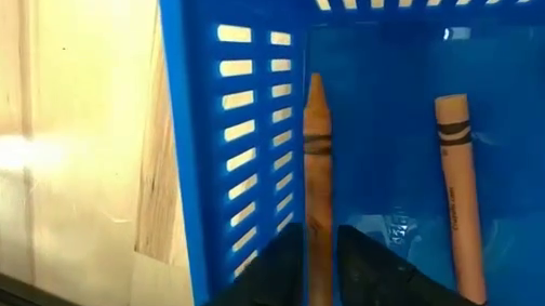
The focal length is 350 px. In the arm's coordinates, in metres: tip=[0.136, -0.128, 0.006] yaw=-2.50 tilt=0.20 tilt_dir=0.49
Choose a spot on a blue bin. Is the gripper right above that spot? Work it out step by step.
Blue bin: pixel (519, 43)
Where the gripper would land: (326, 218)
Gap right in the image ≈ 0.051 m
Gap up in the image ≈ 0.057 m
Image right, in the arm's axes = (cos(yaw), sin(yaw)) = (cos(-2.50), sin(-2.50)) = (-0.801, -0.598)
Image up, in the arm's axes = (-sin(yaw), cos(yaw)) = (0.598, -0.801)
Move = gap right * image right + gap up * image up = 0.051 * (-0.801, -0.598) + 0.057 * (0.598, -0.801) = (-0.007, -0.076) m
New position = tip + move = (0.136, -0.128) + (-0.007, -0.076) = (0.129, -0.204) m
Length of the move = sqrt((-0.007)^2 + (-0.076)^2) = 0.076 m
Lined up (within 0.02 m)? 0.076 >= 0.02, so no
